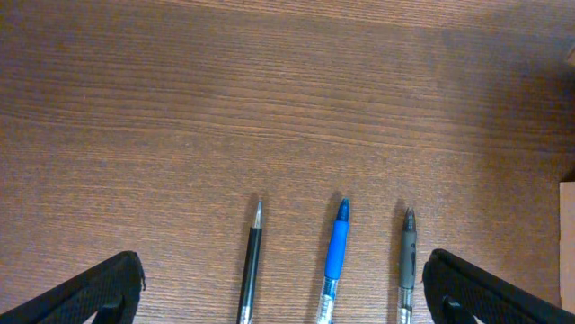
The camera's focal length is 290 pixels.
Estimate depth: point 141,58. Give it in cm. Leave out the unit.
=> 23.2
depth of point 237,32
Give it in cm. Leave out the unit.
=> 23.8
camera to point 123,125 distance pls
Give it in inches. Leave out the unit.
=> 8.9
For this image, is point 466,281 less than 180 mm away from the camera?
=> Yes.
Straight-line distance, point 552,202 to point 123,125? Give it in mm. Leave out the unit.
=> 344
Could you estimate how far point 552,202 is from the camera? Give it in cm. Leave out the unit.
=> 23.0
